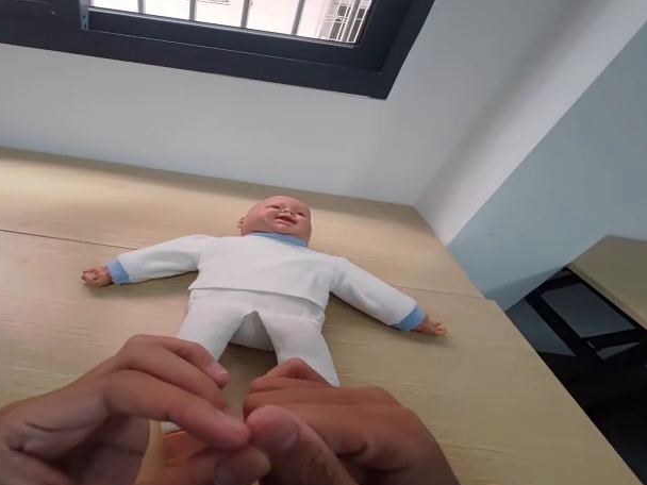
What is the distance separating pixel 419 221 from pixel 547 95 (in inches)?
13.87

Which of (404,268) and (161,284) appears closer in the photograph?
(161,284)

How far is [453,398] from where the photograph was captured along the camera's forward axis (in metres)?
0.421

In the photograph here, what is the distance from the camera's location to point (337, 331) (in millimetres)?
466

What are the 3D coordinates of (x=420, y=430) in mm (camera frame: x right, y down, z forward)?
(29, 78, 119)

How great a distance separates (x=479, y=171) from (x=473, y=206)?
0.312ft

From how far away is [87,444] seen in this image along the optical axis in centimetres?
11.0

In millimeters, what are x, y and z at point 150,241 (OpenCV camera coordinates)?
(-284, -3, 533)

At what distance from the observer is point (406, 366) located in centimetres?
45.0

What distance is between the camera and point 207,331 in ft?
1.082

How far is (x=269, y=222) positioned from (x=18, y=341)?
0.359m

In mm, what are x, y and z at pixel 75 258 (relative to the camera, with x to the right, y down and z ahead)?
(-353, 31, 438)

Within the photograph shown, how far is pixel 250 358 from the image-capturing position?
39.7 centimetres

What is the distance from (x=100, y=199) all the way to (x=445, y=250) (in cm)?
69.0

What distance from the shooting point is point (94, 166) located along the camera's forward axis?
2.307 ft

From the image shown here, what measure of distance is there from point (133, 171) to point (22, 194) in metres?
0.245

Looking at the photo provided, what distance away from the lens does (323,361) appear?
354mm

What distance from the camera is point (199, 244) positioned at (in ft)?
1.521

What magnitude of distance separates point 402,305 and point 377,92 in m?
0.550
